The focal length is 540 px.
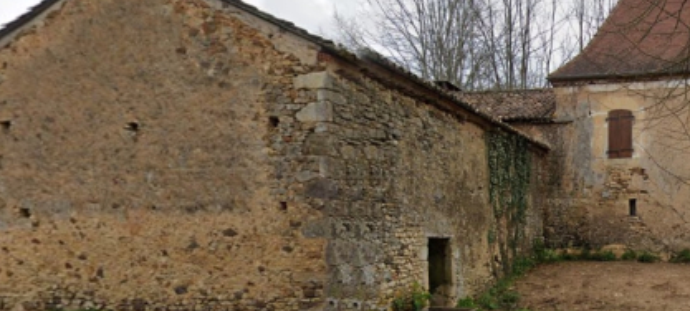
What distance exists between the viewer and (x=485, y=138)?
10.2 meters

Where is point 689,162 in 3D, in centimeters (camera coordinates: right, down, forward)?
(847, 16, 1153)

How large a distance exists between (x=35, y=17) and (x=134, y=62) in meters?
1.62

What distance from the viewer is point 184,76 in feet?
23.9

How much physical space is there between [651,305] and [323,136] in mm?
6169

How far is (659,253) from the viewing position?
12.0m

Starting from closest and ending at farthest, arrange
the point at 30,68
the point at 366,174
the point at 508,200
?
1. the point at 366,174
2. the point at 30,68
3. the point at 508,200

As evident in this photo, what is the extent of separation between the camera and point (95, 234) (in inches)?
310

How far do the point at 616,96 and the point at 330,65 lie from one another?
9112 millimetres

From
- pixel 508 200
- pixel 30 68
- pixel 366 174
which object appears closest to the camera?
pixel 366 174

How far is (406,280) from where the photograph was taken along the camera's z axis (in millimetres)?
7319

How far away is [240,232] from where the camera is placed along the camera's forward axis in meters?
6.91

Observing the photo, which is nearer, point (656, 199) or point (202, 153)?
point (202, 153)

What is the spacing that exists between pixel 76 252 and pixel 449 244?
500 centimetres

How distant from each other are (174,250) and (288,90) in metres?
2.45

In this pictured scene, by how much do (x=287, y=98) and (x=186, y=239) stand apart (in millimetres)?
2155

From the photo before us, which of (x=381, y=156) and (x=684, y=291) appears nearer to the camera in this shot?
(x=381, y=156)

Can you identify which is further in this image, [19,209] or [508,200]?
[508,200]

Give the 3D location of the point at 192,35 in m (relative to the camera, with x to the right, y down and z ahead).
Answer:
(-1.64, -1.41, 7.21)

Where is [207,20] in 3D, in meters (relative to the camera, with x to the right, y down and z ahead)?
(-1.46, -1.58, 7.10)

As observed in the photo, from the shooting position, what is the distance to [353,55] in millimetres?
6639

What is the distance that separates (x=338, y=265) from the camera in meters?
6.38

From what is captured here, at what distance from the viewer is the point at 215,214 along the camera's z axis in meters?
7.07
